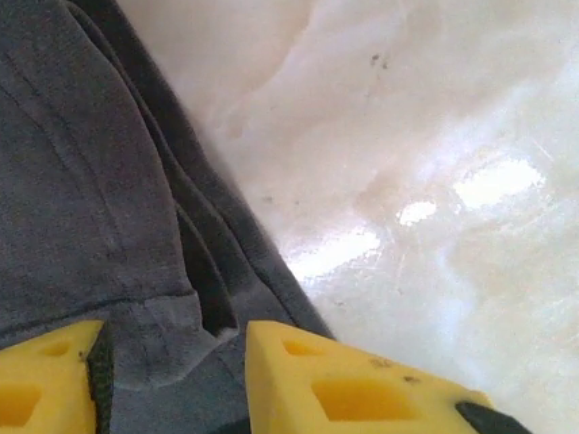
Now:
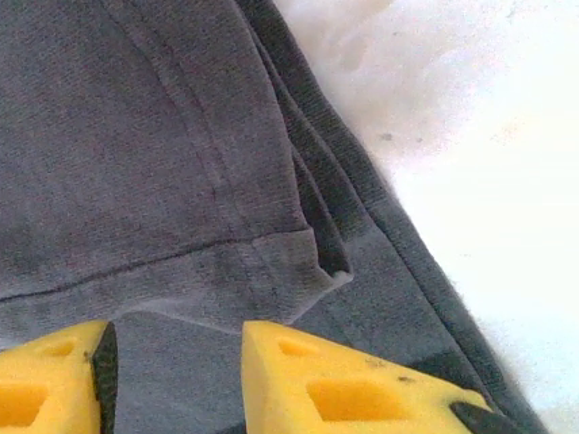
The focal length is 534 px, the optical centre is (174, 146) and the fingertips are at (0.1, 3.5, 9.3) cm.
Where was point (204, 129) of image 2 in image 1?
[98, 195]
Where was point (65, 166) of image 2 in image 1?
out of view
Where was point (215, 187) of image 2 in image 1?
[109, 249]
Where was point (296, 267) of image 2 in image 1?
[183, 329]
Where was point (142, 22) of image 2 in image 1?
[35, 95]
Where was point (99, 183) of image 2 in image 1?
out of view
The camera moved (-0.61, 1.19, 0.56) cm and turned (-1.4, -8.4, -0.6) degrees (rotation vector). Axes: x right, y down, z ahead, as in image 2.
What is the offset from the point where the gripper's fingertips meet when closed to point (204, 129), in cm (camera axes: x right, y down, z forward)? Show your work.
Same point in image 1: (98, 195)
Lens distortion: small
Corrected for the turn = (98, 195) rotated by (1.4, 8.4, 0.6) degrees = (176, 181)
Parallax in y = 181 − 129 = 52 px
Pixels from centre = 181 − 146 = 35 px
Depth = (focal length × move down − pixels from centre × move ahead) / parallax = (534 × 1.19 − 35 × 0.56) / 52 = (635.46 − 19.6) / 52 = 615.86 / 52 = 11.8 cm
Right of the camera = (x − centre x) × depth / focal length = (204 − 174) × 11.8 / 534 = 0.7 cm
Down from the camera = (y − centre y) × depth / focal length = (129 − 146) × 11.8 / 534 = -0.4 cm
From the fingertips = (right, down, depth) − fingertips = (0.7, -0.4, 11.8) − (0.1, 3.5, 9.3) = (0.6, -3.9, 2.5) cm
Would closing now pinch that exact spot? no
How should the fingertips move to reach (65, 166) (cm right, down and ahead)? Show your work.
Same point in image 1: out of view, so can't triangulate
Depth ≈ 13.3 cm
Right of the camera = (x − centre x) × depth / focal length = (65 − 174) × 13.3 / 534 = -2.7 cm
Down from the camera = (y − centre y) × depth / focal length = (166 − 146) × 13.3 / 534 = 0.5 cm
From the fingertips = (right, down, depth) − fingertips = (-2.7, 0.5, 13.3) − (0.1, 3.5, 9.3) = (-2.8, -3.0, 4.0) cm
Would closing now pinch that exact spot? no
